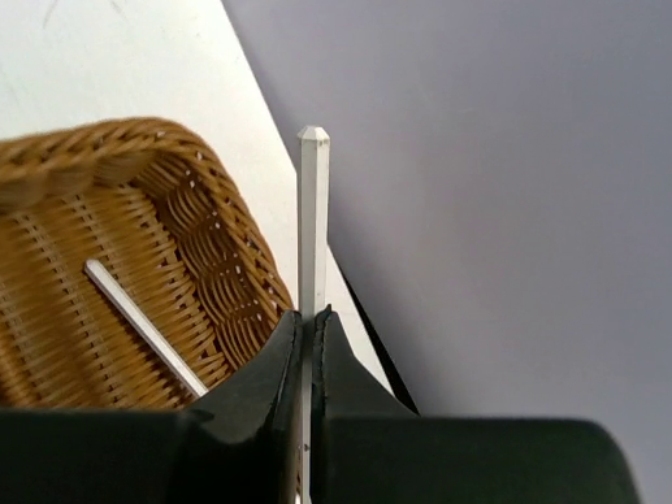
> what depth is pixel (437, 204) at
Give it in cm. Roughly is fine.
Approximately 34 cm
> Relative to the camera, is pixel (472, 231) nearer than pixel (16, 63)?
No
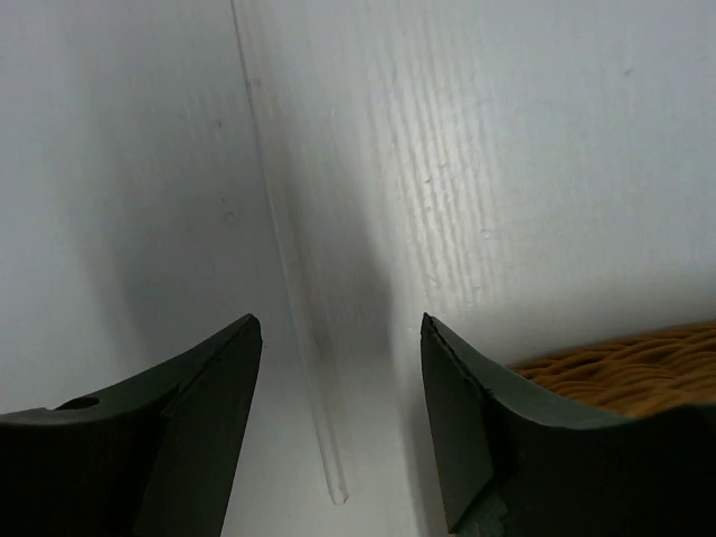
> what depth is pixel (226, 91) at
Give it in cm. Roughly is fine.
Approximately 16 cm
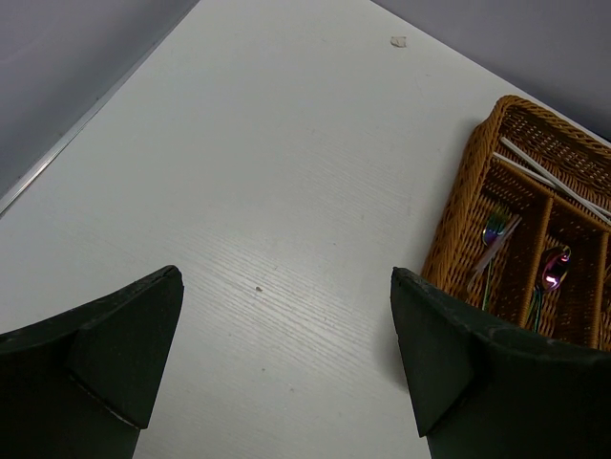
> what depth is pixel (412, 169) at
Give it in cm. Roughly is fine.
Approximately 49 cm
